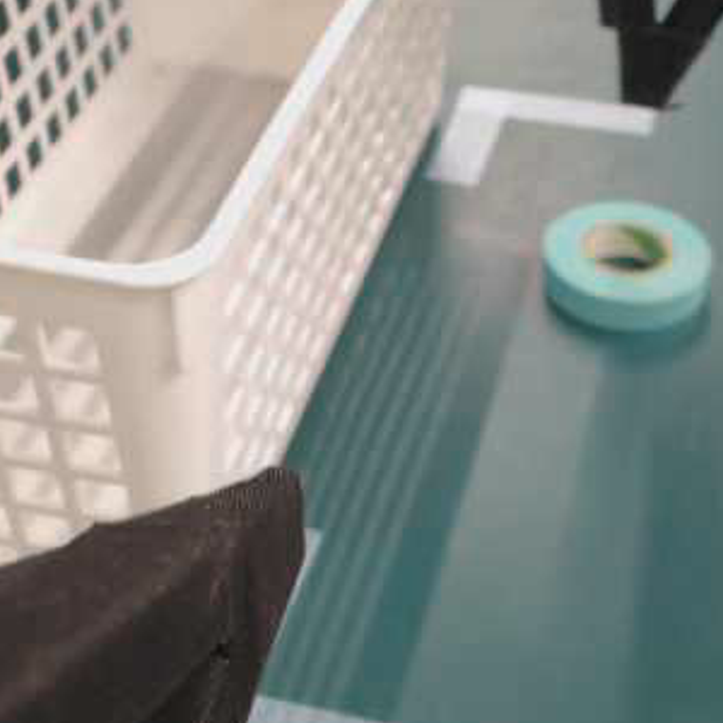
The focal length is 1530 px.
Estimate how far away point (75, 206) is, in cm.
49.0
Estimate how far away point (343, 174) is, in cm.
40.5
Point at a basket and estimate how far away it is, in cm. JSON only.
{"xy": [87, 126], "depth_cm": 50.7}
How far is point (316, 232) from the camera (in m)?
0.387
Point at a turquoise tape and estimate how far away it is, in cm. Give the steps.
Pixel: (627, 268)
Edge pixels: (545, 267), (709, 267)
Size in the image = 709 - 545 = 164 px
Actual size ~ 5.1 cm
Distance = focal length * actual size / size in the image = 1530 * 5.1 / 164 = 47.6 cm
